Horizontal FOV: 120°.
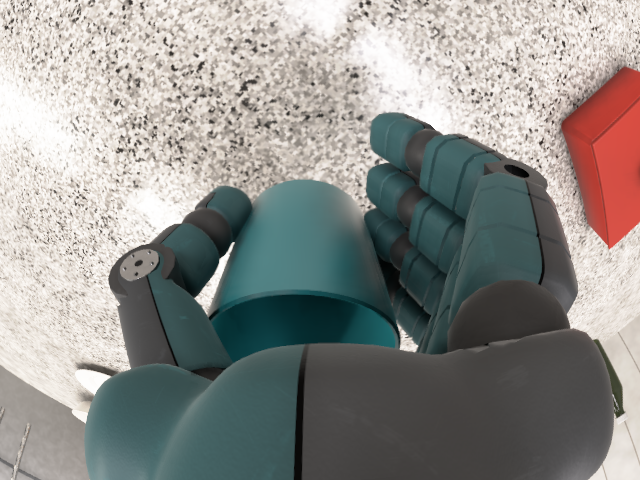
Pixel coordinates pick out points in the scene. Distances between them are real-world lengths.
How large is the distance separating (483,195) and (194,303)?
0.102 m

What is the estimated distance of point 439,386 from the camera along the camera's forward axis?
3.1 centimetres

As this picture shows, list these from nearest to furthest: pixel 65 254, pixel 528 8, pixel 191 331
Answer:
pixel 191 331 < pixel 528 8 < pixel 65 254

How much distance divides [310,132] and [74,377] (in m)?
0.881

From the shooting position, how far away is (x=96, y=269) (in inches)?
13.09

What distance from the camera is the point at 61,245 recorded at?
305 millimetres

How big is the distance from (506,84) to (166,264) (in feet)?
0.932

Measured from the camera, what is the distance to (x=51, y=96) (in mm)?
192

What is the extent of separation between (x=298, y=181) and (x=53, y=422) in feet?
9.552

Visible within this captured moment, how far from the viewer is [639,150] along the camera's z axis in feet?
0.591

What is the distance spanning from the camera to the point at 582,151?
8.30 inches

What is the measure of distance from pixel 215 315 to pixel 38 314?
605mm

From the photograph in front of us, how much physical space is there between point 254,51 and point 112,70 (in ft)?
0.417

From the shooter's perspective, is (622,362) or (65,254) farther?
(622,362)

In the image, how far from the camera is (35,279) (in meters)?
0.347

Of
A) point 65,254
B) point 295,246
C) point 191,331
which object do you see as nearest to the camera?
point 191,331

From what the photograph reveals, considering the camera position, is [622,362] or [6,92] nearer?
[6,92]

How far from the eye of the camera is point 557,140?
9.38 inches

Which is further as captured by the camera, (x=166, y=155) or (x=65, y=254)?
(x=65, y=254)

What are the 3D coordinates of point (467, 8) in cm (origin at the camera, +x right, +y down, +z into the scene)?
(11.5, -18.0, 17.1)

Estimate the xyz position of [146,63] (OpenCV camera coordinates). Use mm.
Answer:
(-141, -143, 192)

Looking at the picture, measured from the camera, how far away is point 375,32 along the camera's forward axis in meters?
0.190

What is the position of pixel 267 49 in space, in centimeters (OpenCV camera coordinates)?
(-3.9, -14.2, 19.6)
